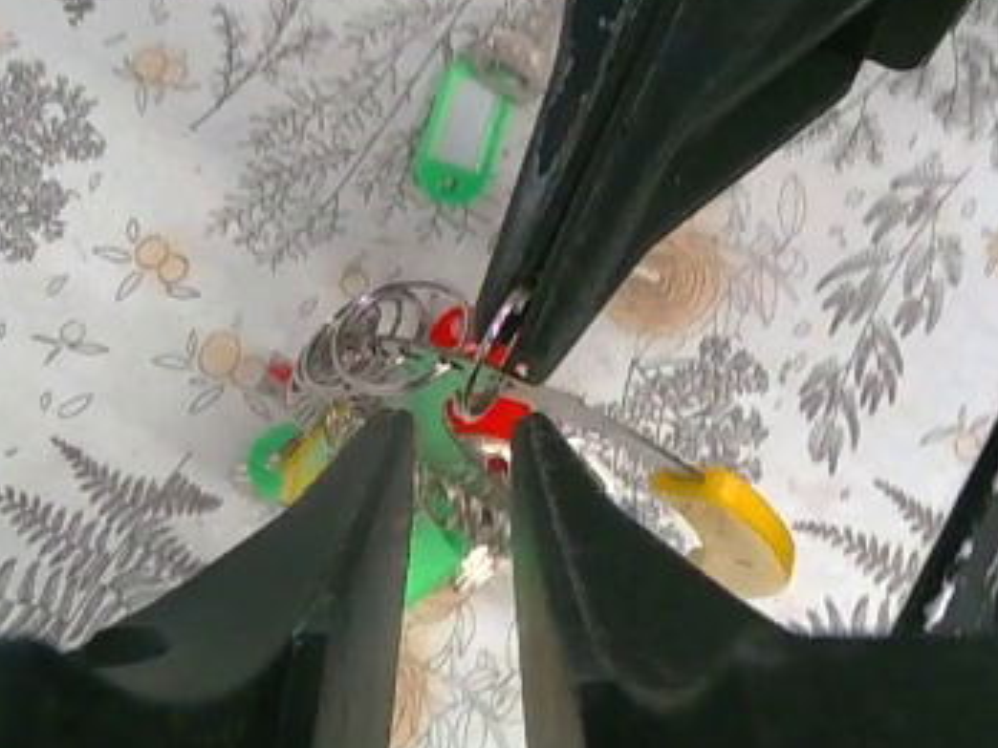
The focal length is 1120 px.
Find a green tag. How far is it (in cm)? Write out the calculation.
Location: (460, 141)
Edges: (425, 123), (501, 150)
Size in pixels = sqrt((501 - 425)^2 + (150 - 123)^2) = 81 px
True size ≈ 2.4 cm
Depth = focal length * true size / size in pixels = 1120 * 2.4 / 81 = 33.2 cm
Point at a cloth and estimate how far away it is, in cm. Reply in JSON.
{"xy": [1, 64], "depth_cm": 33.3}
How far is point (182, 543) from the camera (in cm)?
29.5
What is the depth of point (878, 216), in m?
0.343
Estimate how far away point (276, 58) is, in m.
0.341
